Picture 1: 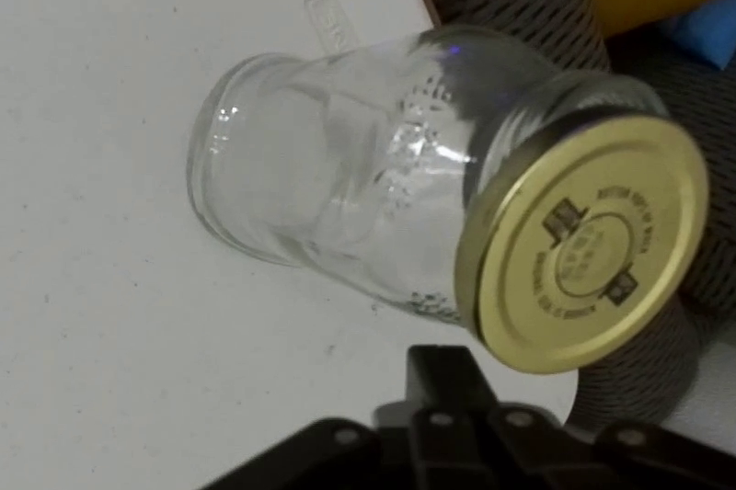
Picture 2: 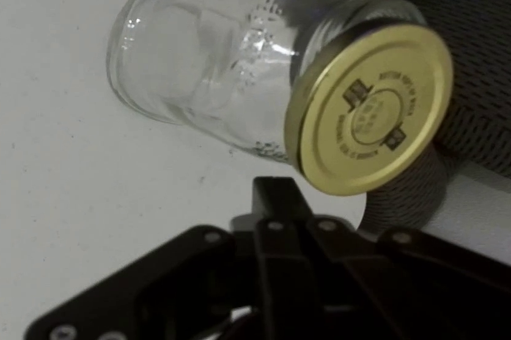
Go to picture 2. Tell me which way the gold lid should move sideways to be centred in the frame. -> Left.
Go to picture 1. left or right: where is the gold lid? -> Right.
